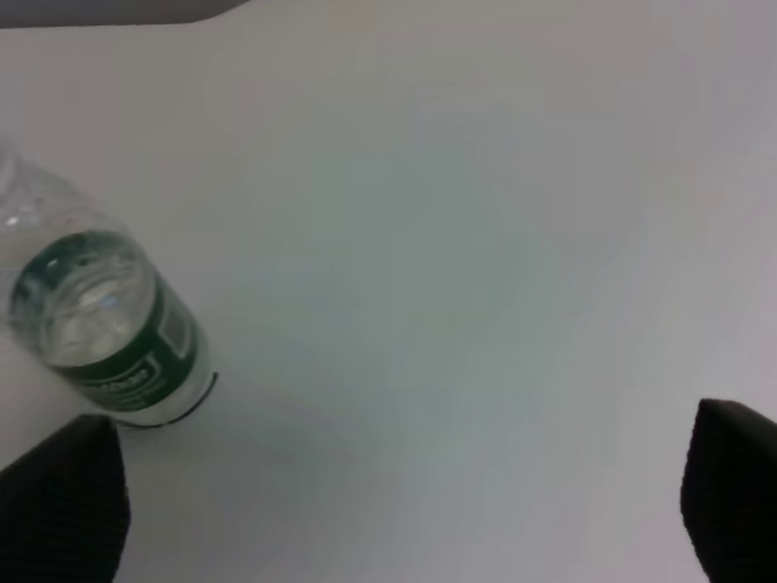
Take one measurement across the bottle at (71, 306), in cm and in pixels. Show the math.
Physical size ~ 5.4 cm
Opposite edges: (33, 355), (129, 235)
Apparent size = sqrt((129 - 33)**2 + (355 - 235)**2) = 154 px
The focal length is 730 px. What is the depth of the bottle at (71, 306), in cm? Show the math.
Distance = focal length * physical size / apparent size = 730 * 5.4 / 154 = 25.6 cm
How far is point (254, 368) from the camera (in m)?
0.352
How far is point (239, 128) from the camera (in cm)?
43.3
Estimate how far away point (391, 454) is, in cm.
32.6
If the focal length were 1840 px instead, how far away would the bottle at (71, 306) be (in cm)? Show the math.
Distance = focal length * physical size / apparent size = 1840 * 5.4 / 154 = 64.5 cm
